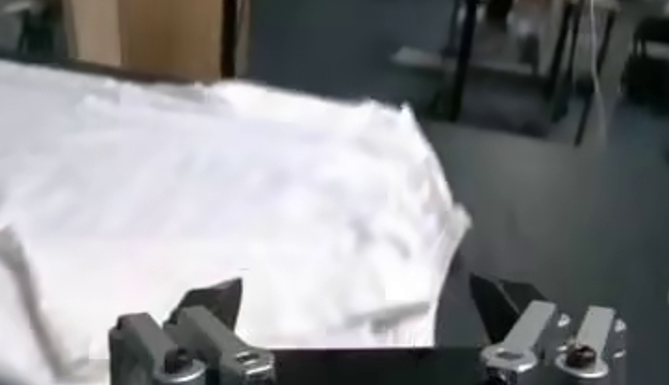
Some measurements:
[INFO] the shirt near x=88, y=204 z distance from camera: 39 cm.
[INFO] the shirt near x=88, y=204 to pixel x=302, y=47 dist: 343 cm.
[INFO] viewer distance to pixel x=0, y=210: 38 cm.
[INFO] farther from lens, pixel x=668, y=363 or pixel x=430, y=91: Pixel x=430, y=91.
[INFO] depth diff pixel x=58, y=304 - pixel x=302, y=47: -340 cm.
